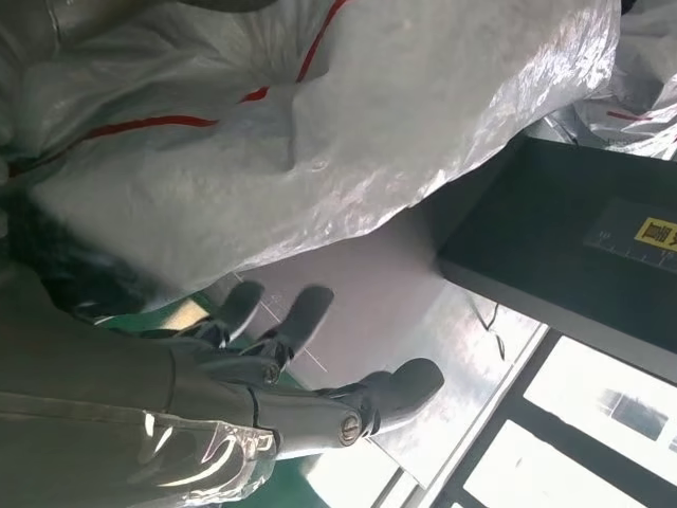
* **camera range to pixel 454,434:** 24.5 inches.
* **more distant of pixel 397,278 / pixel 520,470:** Pixel 520,470.
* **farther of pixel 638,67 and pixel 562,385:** Pixel 562,385.
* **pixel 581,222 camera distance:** 13.3 inches.
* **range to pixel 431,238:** 14.1 inches.
